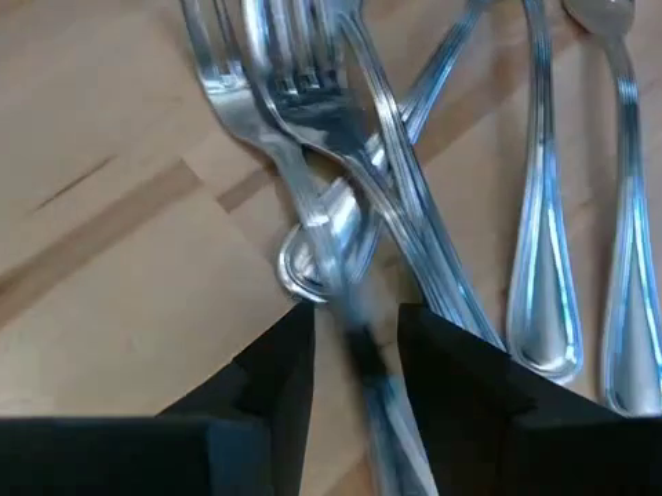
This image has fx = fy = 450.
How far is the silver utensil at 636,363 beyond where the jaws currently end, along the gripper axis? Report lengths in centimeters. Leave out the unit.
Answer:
0.5
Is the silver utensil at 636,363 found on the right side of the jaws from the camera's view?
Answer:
yep
